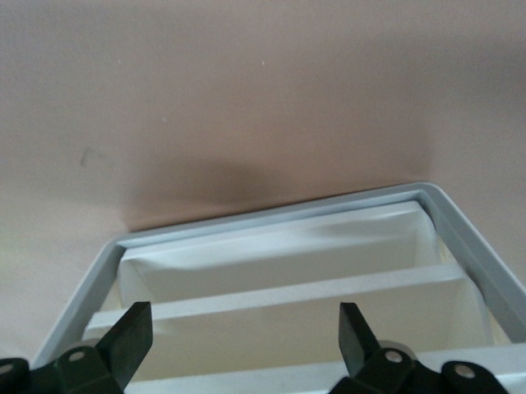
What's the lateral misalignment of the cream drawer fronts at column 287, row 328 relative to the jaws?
2.6 cm right
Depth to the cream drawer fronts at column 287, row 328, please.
around 23.3 cm
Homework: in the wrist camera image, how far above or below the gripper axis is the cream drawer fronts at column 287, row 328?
3.8 cm down
